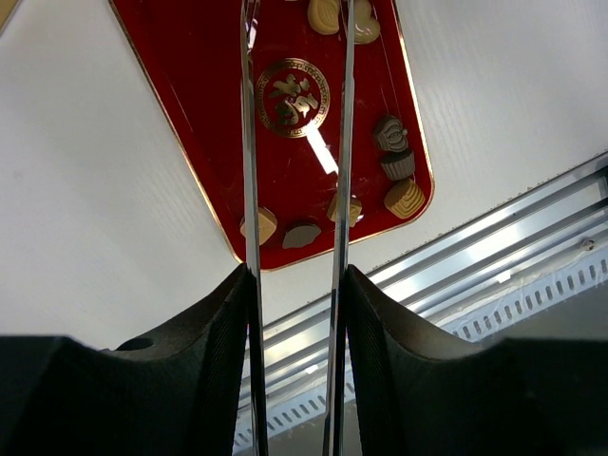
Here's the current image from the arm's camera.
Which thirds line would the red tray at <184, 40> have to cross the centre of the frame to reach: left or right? right
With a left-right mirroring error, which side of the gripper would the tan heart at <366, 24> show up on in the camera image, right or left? left
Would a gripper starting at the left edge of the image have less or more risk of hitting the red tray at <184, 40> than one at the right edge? more
